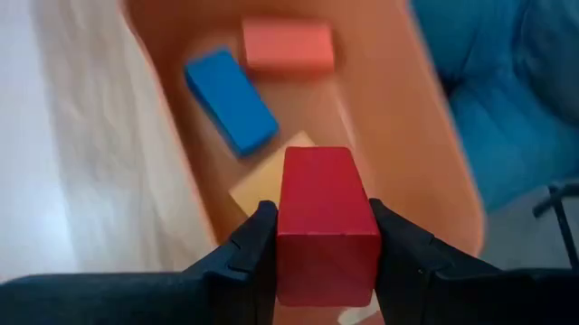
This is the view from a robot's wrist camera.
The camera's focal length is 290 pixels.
**Question:** What's the grasp width for the red rectangular wooden block at (325, 217) in cm? Roughly is fine.
**Answer:** About 3 centimeters across.

**Question:** Roughly how far is the red rectangular wooden block at (325, 217) from the blue wooden bar at (231, 100) in the actual scene in cm? Roughly is fine.
**Answer:** Just about 11 centimeters.

**Question:** closest to cam between the red rectangular wooden block at (325, 217) and the blue wooden bar at (231, 100)?
**Answer:** The red rectangular wooden block, I think.

